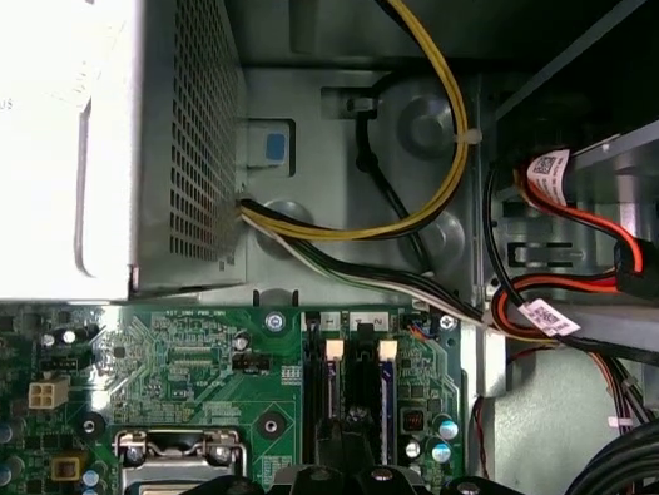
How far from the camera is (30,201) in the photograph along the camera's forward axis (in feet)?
0.223

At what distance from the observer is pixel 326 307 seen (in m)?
0.212

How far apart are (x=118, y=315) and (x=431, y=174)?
0.494 feet

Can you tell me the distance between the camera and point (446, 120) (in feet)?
0.758

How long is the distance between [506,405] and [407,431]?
0.057 m

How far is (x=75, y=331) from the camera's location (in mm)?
196

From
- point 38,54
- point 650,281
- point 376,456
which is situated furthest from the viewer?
point 376,456

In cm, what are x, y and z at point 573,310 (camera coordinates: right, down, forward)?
(7.3, 1.9, 15.0)

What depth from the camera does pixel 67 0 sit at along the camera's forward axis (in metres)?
0.070

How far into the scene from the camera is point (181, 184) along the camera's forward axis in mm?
97

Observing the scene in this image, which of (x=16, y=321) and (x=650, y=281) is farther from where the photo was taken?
(x=16, y=321)

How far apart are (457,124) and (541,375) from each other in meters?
0.132

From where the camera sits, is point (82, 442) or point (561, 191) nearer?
point (561, 191)

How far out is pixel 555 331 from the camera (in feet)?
0.501

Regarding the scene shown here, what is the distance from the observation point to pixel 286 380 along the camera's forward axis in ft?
0.684

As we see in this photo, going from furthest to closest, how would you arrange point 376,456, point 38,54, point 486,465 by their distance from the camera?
point 486,465 > point 376,456 > point 38,54

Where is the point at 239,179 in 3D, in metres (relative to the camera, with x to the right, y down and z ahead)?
(-0.036, -0.027, 0.197)

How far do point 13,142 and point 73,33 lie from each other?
0.059 feet

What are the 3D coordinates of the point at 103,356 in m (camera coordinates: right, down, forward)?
(-0.095, 0.046, 0.204)

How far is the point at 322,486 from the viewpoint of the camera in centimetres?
10.3

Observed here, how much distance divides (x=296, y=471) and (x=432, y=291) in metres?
0.112

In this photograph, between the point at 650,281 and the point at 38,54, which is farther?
the point at 650,281

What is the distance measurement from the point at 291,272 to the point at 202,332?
0.046 metres
